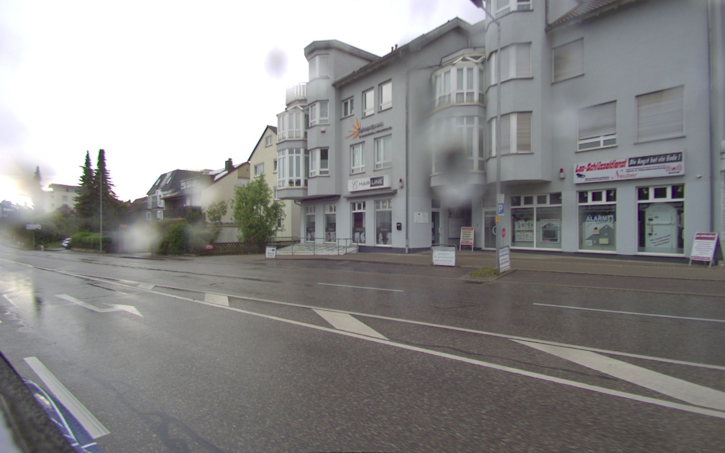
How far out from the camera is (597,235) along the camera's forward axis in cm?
1500

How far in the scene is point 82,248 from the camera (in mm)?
44619

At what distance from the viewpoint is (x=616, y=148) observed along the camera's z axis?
1421 cm

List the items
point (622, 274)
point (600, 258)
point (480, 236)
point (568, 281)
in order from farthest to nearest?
point (480, 236) → point (600, 258) → point (622, 274) → point (568, 281)

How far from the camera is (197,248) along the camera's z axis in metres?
27.1

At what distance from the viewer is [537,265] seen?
13174 mm

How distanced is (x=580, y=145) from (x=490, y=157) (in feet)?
11.6

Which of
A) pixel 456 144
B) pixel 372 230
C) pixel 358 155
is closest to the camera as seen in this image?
pixel 456 144

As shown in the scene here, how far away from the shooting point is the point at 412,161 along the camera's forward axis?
18.3 meters

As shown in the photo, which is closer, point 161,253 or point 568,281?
point 568,281

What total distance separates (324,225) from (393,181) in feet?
22.3

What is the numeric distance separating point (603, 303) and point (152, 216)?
68.6m

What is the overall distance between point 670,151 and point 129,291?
17.7 meters

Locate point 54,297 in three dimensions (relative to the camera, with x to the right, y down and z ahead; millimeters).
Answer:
(-7488, 1745, 9316)

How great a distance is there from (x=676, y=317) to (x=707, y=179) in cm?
458

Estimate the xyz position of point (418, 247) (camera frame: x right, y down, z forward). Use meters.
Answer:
(3.01, 1.05, 18.44)

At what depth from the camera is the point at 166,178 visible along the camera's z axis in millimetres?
65302

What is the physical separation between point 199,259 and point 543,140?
71.5ft

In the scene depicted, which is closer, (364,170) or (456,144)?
(456,144)

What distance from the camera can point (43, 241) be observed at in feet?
208

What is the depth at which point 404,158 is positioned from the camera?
18.6m

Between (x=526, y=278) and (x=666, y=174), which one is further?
(x=666, y=174)

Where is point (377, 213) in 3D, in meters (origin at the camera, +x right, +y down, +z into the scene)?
(1.08, -0.64, 20.43)
